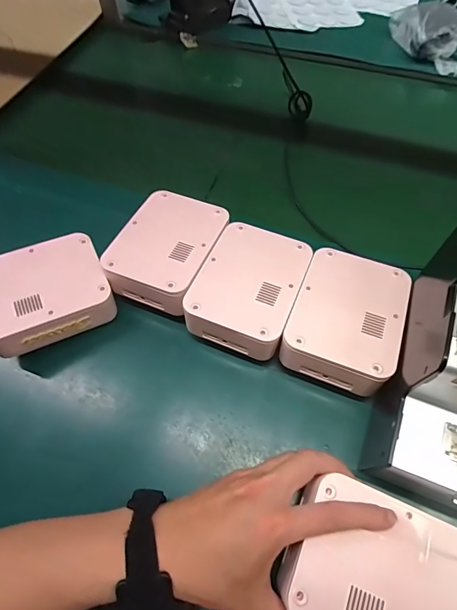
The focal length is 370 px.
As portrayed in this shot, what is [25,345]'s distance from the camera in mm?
370

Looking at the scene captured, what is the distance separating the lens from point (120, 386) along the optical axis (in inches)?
14.89

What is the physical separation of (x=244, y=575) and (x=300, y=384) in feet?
0.579

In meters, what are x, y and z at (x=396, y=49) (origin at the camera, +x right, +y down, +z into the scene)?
(0.293, -0.447, 0.652)

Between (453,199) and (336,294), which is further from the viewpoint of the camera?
(453,199)

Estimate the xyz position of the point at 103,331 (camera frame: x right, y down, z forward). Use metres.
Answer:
(-0.135, 0.029, 0.403)

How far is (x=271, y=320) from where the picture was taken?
342 millimetres

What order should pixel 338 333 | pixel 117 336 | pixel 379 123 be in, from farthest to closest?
pixel 379 123 > pixel 117 336 > pixel 338 333

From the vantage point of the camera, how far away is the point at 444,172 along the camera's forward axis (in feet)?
1.897

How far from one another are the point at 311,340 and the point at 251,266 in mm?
98

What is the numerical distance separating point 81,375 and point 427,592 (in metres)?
0.341

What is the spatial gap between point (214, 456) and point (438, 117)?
70.9 centimetres

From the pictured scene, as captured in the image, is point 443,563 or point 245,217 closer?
point 443,563

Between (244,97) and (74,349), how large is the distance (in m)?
0.499

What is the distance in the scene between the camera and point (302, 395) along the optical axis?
0.372m

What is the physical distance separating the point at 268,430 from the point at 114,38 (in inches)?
31.61

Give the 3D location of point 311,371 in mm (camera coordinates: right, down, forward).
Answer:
(77, 62, 347)

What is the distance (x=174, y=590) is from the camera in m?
0.241

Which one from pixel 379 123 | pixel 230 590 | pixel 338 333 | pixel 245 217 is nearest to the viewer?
pixel 230 590

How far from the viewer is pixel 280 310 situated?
0.347 metres

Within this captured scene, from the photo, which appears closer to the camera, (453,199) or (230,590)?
(230,590)

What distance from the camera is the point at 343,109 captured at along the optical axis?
0.668 m

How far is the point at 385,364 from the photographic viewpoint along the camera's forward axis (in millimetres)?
313
